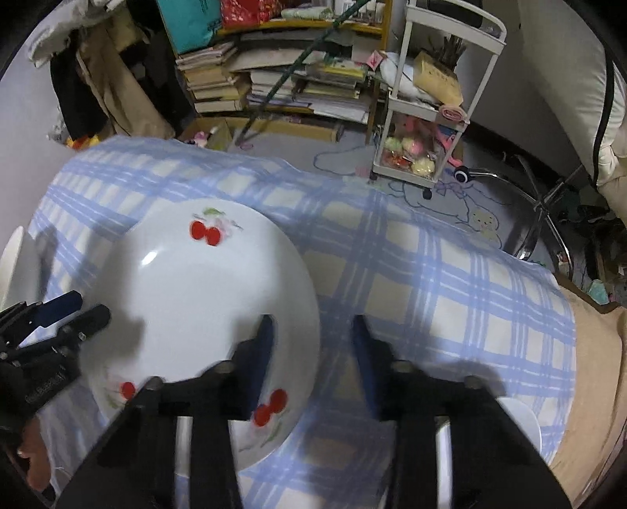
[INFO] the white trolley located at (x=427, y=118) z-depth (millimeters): 434
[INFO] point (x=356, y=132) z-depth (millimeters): 782
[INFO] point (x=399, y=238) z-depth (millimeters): 173
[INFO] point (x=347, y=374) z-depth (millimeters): 134
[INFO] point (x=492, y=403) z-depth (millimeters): 51
